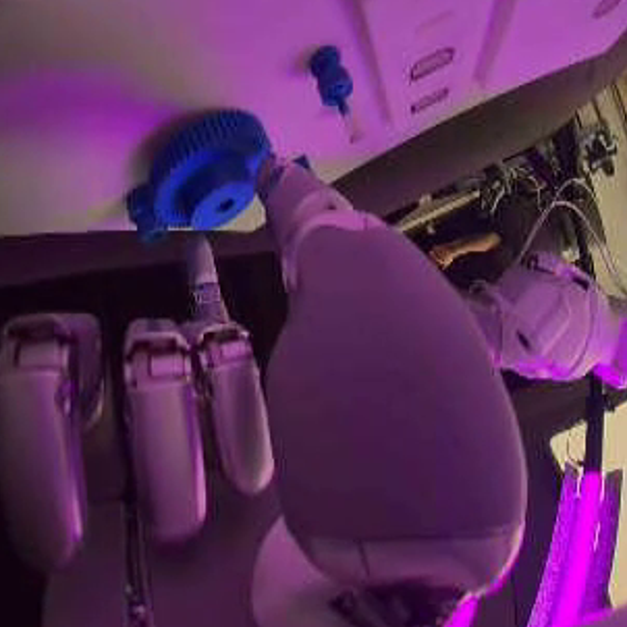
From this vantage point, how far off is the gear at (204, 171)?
Approx. 0.105 m
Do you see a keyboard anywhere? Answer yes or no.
No
